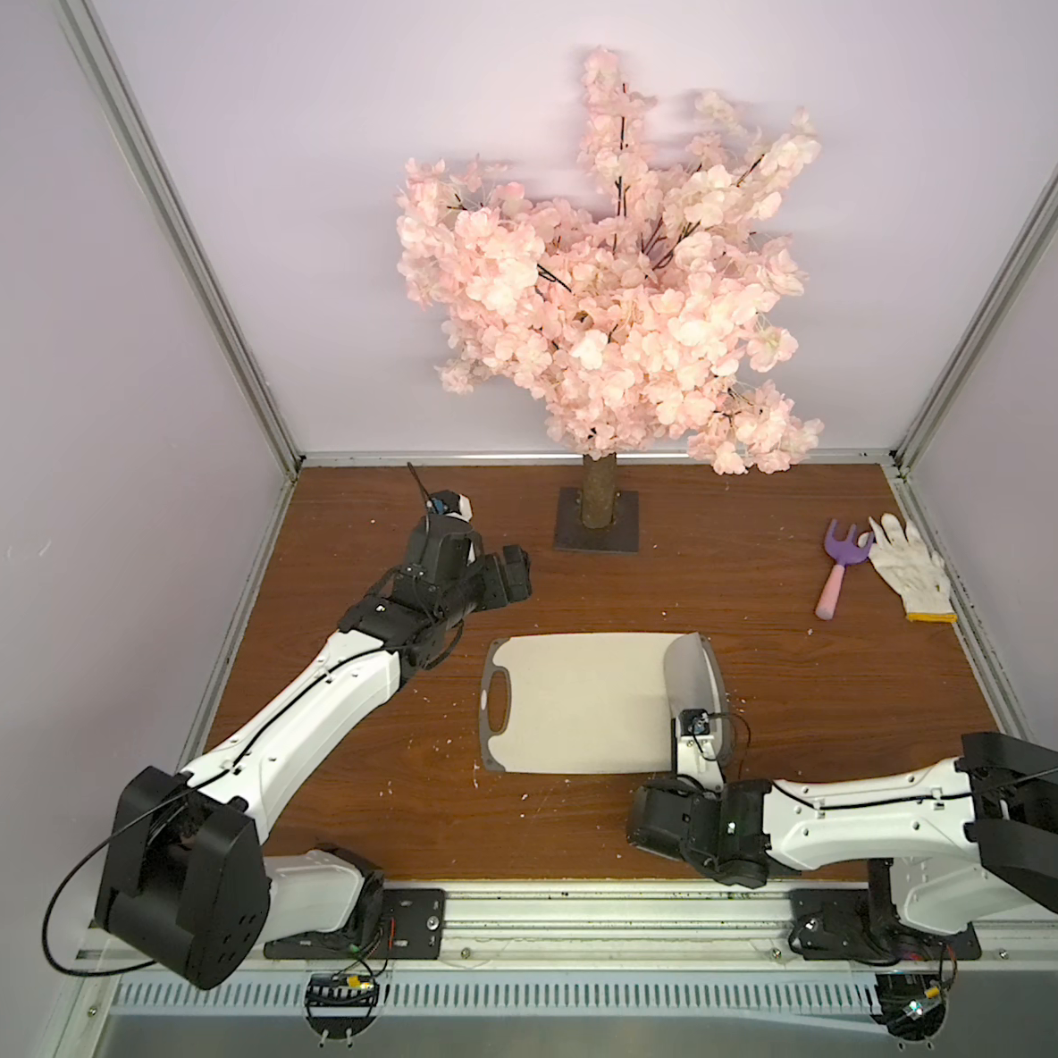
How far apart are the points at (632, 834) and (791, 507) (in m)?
0.702
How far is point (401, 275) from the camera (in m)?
0.760
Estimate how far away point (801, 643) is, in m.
0.986
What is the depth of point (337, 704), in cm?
51.5
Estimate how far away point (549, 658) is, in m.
0.974
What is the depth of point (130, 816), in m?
0.418
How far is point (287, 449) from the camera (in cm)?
123.9
